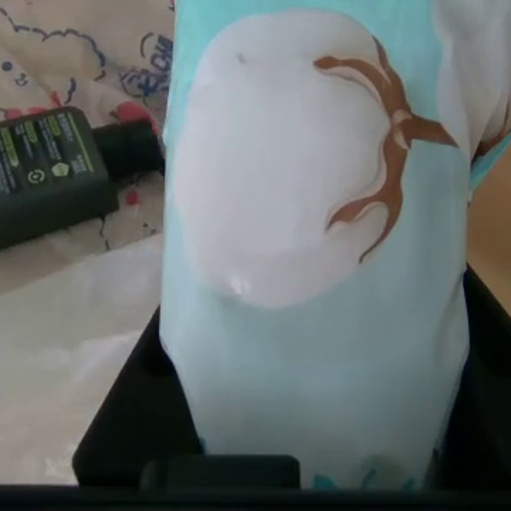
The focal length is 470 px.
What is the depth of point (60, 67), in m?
0.331
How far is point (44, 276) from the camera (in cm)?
25.8
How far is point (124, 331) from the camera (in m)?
0.200
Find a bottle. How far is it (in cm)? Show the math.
Pixel: (9, 179)
Endpoints: (15, 119), (43, 233)
Span in pixels = sqrt((43 - 15)**2 + (233 - 119)**2) = 117 px
Actual span ~ 6.7 cm
Distance = focal length * actual span / span in pixels = 470 * 6.7 / 117 = 26.9 cm
